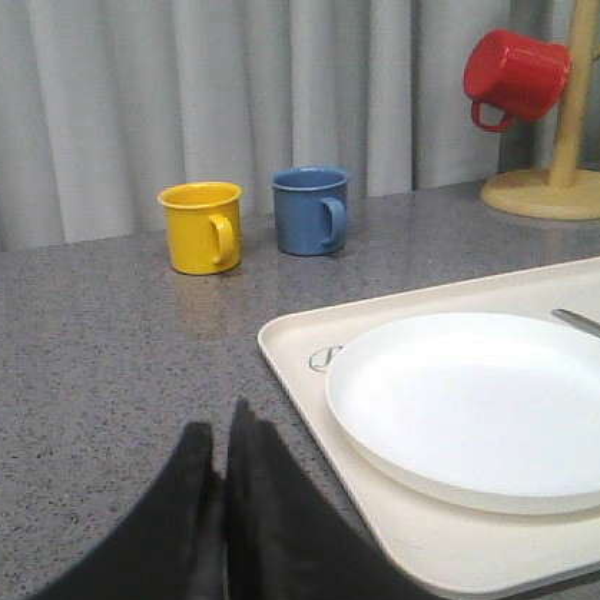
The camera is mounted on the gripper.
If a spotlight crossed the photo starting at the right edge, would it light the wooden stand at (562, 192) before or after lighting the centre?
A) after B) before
B) before
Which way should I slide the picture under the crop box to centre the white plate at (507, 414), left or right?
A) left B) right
A) left
